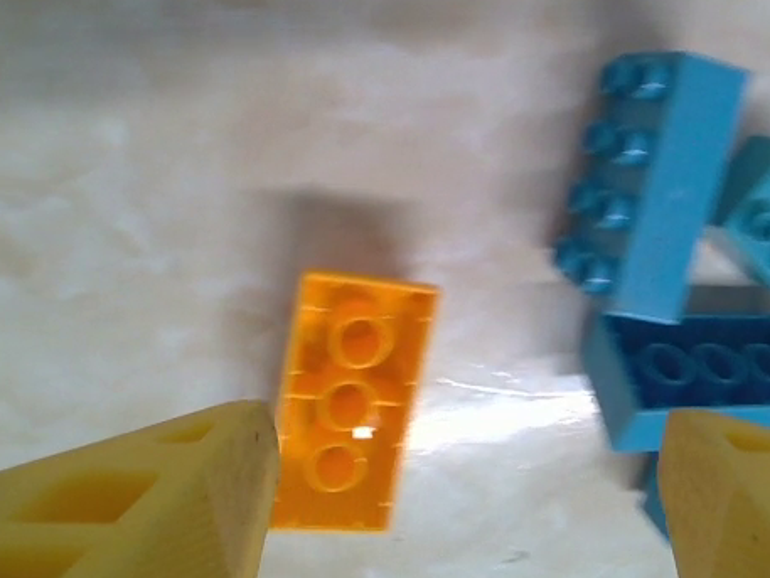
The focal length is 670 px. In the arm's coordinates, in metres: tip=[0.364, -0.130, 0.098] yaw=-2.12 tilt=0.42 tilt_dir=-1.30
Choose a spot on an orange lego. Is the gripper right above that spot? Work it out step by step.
Orange lego: at (351, 422)
Going straight down, the gripper lands at: (391, 301)
Offset right in the image ≈ -0.010 m
Offset up in the image ≈ -0.027 m
Image right, in the arm's axes = (cos(yaw), sin(yaw)) = (cos(-2.12), sin(-2.12)) = (-0.522, -0.853)
Image up, in the arm's axes = (-sin(yaw), cos(yaw)) = (0.853, -0.522)
Move = offset right × image right + offset up × image up = -0.010 × (-0.522, -0.853) + (-0.027) × (0.853, -0.522) = (-0.018, 0.023) m
Goal = tip + move = (0.364, -0.130) + (-0.018, 0.023) = (0.346, -0.107) m
Length of the move = √((-0.018)² + 0.023²) = 0.029 m
Lined up (within 0.02 m)? 0.029 ≥ 0.02, so no
